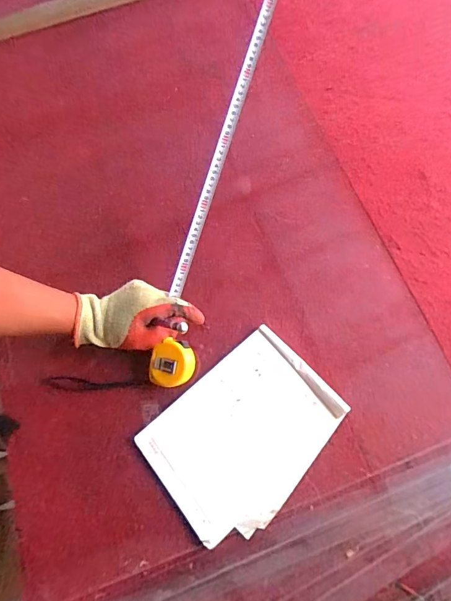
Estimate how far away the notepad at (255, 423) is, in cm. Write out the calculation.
Endpoints: (175, 504), (319, 376)
Actual size ~ 27.8 cm
Apparent size = sqrt((319 - 175)**2 + (504 - 376)**2) = 193 px
Focal length ~ 380 px
Distance from the camera = focal length * actual size / apparent size = 380 * 27.8 / 193 = 54.7 cm
